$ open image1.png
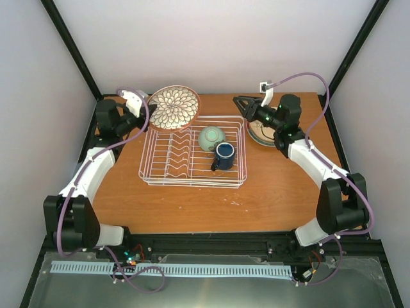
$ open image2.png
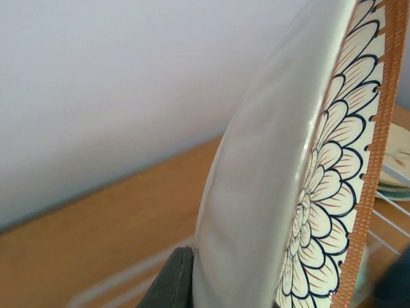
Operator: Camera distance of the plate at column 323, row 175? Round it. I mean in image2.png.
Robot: 17 cm.
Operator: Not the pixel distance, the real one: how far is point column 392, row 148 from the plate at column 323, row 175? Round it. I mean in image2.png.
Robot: 45 cm.
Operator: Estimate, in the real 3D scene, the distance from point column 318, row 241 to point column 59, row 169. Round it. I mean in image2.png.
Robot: 40 cm.
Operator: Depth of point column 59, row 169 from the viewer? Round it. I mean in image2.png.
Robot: 44 cm.
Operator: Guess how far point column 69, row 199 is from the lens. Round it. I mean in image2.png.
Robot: 48 cm.
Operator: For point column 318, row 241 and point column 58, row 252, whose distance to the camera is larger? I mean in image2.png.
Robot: Point column 58, row 252.
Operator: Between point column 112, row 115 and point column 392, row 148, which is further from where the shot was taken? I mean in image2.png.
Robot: Point column 392, row 148.
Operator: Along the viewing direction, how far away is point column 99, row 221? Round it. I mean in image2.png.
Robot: 44 cm.
